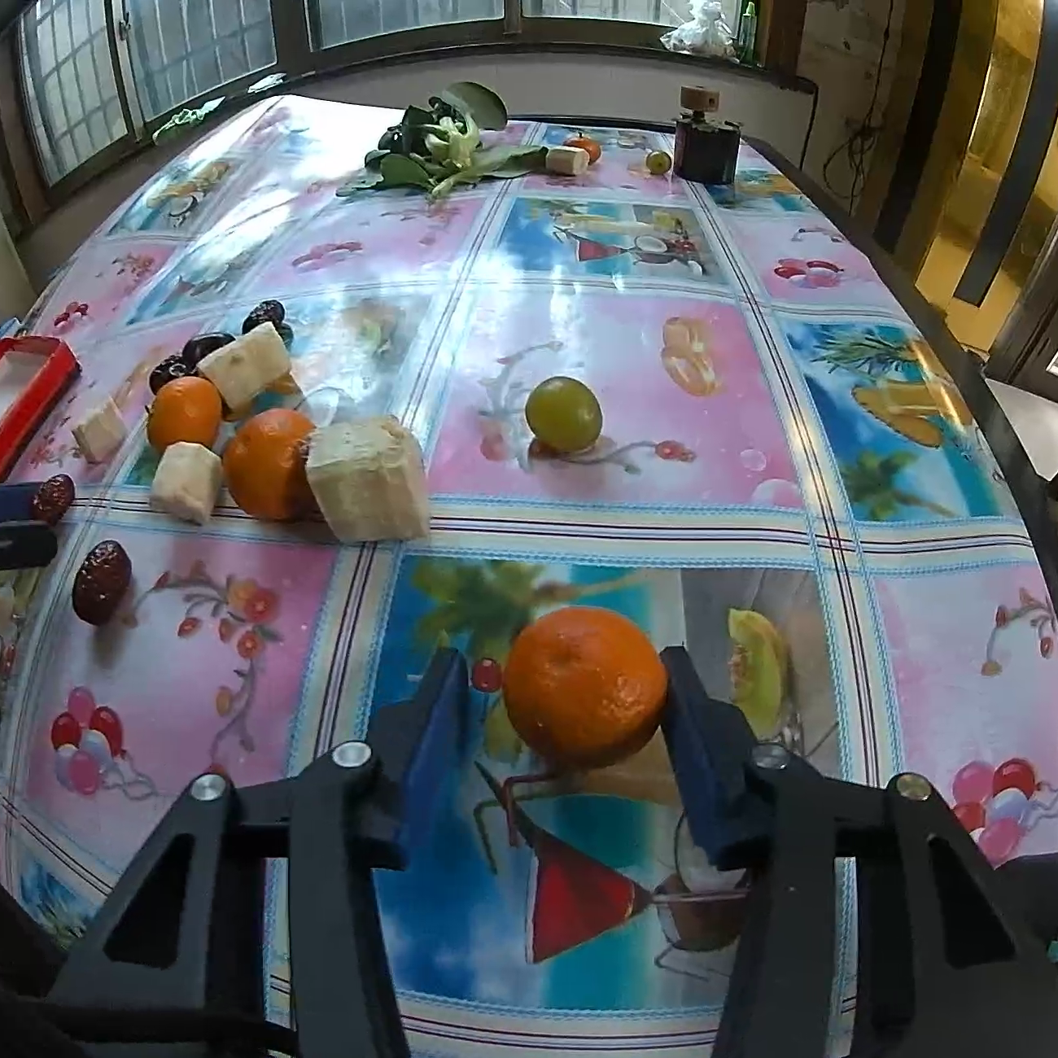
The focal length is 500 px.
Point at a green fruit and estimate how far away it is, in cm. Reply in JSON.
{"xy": [562, 413], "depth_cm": 15.5}
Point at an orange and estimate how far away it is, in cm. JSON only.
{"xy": [585, 684], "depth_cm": 9.2}
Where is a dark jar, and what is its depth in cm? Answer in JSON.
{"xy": [707, 143], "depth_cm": 31.1}
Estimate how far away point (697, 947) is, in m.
0.09
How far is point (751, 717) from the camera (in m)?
0.12
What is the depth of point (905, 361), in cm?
19.4
